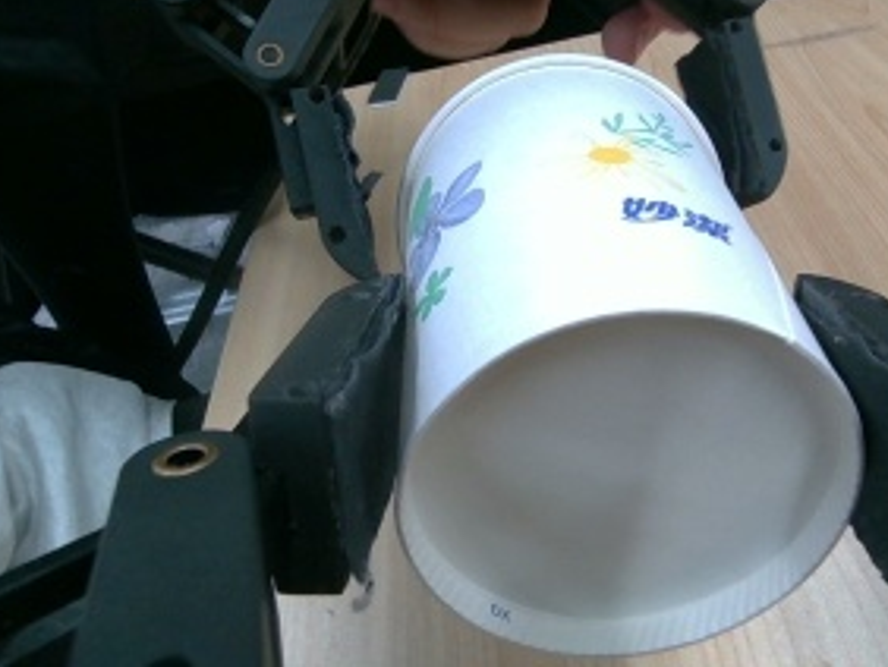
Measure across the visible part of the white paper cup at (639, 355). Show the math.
Actual span: about 4.5 cm
Edge pixels: (410, 355), (820, 355)
Apparent span = 820 - 410 = 410 px
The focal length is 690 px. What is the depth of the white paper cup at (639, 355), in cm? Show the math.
Distance from the camera = focal length * actual span / apparent span = 690 * 4.5 / 410 = 7.6 cm
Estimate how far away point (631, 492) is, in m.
0.078
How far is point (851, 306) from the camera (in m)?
0.086
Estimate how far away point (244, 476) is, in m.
0.064
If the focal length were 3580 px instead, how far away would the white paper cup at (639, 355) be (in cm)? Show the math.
Distance from the camera = focal length * actual span / apparent span = 3580 * 4.5 / 410 = 39.3 cm
